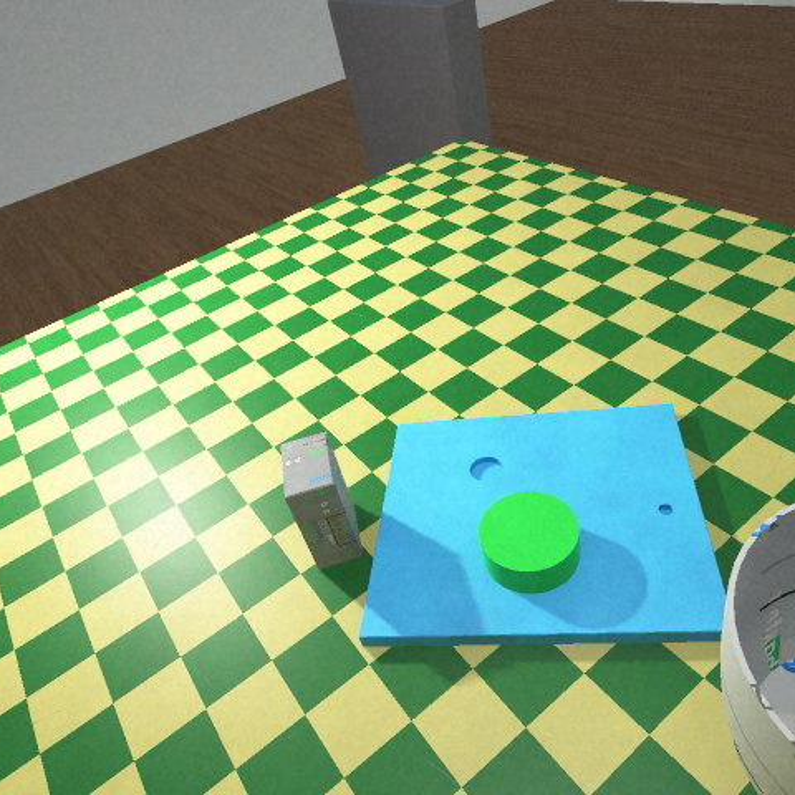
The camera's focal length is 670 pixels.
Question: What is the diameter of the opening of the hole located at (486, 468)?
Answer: 0.8 inches.

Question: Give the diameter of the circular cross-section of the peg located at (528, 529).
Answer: 2.1 inches.

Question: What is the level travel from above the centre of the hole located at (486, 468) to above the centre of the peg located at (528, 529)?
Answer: 2.7 inches.

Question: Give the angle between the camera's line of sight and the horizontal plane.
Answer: 38 degrees.

